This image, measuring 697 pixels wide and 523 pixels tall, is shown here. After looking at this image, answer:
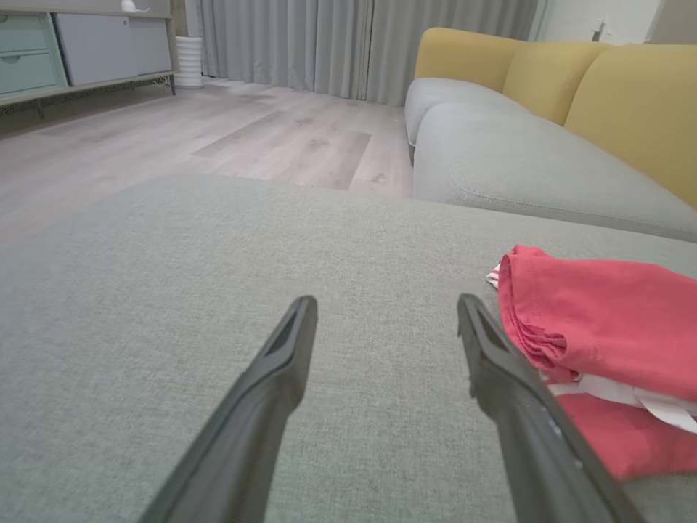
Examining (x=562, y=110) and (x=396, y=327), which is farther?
(x=562, y=110)

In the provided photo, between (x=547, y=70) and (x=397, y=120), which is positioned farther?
(x=397, y=120)

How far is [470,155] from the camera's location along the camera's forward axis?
2.441ft

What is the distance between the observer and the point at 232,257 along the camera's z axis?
294 mm

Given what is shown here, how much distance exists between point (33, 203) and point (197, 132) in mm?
946

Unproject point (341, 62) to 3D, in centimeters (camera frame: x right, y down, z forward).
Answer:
(-5.9, -183.1, 334.1)

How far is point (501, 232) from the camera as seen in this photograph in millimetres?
365

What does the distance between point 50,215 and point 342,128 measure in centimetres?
168.8

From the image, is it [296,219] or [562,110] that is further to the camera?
[562,110]

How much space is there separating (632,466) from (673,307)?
0.396ft

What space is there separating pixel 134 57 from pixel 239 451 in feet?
9.079

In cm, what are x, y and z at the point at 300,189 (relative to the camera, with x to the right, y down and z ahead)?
(-6.0, -9.0, 45.7)

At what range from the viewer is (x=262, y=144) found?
1852 mm

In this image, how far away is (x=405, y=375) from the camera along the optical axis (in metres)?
0.202

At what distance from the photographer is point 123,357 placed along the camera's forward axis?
0.684ft

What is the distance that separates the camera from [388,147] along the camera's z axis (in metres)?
2.073

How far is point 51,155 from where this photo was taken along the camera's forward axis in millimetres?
1473
